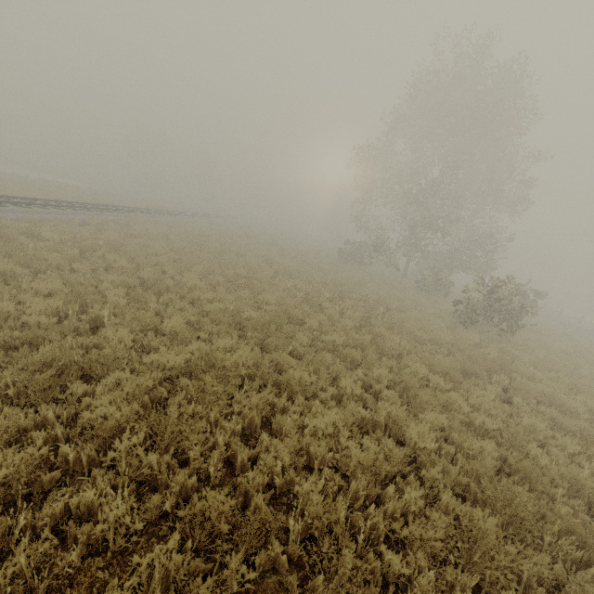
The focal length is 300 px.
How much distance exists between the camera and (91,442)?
3.61 m

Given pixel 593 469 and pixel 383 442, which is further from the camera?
pixel 593 469

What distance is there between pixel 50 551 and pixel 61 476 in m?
0.89

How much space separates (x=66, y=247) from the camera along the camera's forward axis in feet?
37.4

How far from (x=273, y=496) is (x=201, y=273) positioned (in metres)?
10.3

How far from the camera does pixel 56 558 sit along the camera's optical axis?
2.80 meters

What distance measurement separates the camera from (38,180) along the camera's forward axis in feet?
104

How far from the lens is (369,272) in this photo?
2686cm

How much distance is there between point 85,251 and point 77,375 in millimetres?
8104

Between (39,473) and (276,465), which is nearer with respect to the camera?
(39,473)

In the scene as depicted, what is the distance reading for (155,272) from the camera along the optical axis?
35.7ft

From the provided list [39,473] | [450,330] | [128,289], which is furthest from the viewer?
[450,330]

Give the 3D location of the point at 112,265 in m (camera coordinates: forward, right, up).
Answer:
(10.22, -6.34, 1.07)

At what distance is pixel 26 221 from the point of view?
1277 cm

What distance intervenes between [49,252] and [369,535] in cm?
1210

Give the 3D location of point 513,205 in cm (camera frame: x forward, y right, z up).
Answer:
(2650, 1934, 816)

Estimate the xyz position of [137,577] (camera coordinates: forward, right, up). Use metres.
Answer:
(2.54, -1.36, -2.40)

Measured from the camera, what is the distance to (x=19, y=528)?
8.93ft

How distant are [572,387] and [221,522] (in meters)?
12.7

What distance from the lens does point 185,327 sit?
6680 mm

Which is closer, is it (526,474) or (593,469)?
(526,474)

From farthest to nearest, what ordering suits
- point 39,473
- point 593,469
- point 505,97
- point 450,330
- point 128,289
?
point 505,97 > point 450,330 > point 128,289 > point 593,469 > point 39,473
